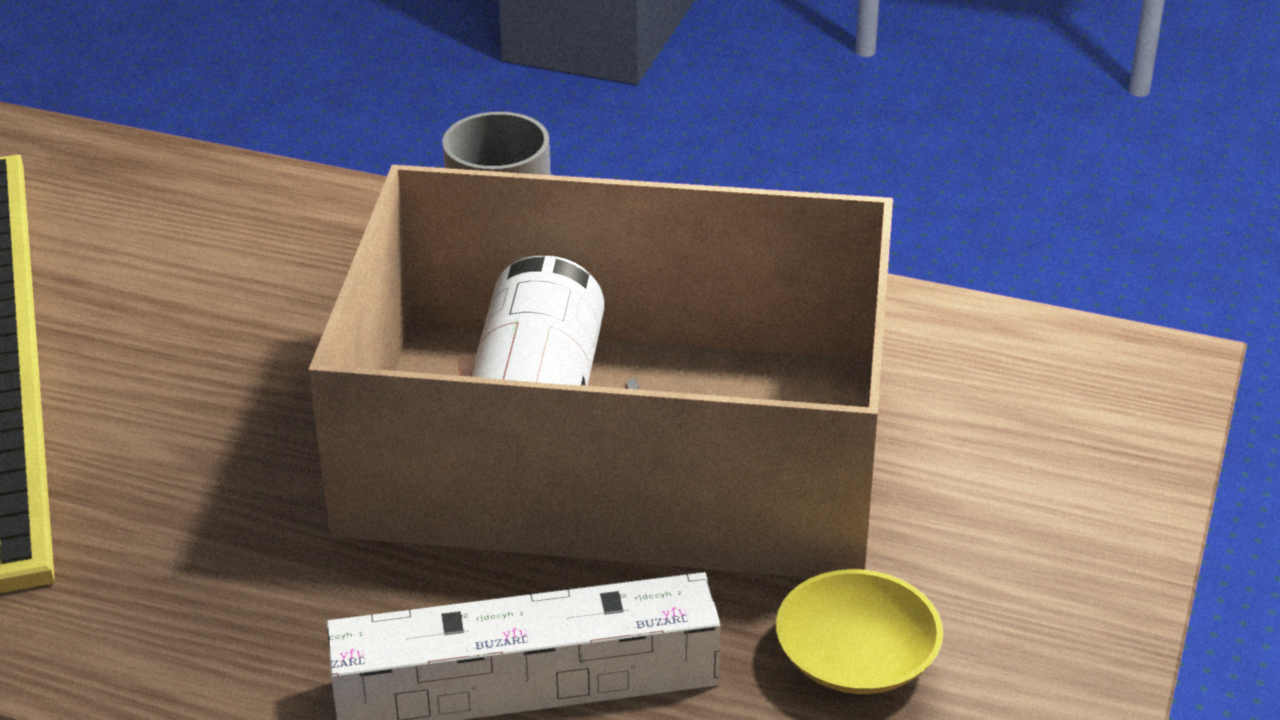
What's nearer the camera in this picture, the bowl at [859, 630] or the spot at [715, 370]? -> The bowl at [859, 630].
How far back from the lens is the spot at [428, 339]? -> 1.3 m.
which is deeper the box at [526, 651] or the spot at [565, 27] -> The spot at [565, 27].
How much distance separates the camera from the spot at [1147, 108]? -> 2.9 m.
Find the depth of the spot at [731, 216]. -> 1.3 m.
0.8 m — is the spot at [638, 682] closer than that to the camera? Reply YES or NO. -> NO.
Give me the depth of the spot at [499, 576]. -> 1.2 m.
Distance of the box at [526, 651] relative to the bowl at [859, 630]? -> 0.2 m.
